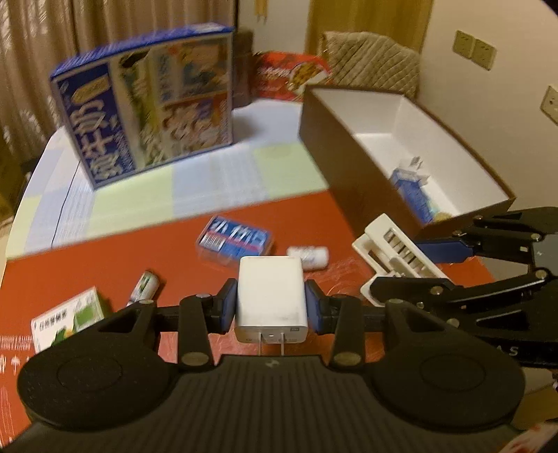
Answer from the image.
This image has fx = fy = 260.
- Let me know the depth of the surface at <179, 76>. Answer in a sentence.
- I'd say 32.5 centimeters.
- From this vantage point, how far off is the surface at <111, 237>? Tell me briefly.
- 32.6 centimeters from the camera.
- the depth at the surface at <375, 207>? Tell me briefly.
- About 29.2 centimeters.
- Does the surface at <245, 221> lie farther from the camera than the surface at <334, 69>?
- No.
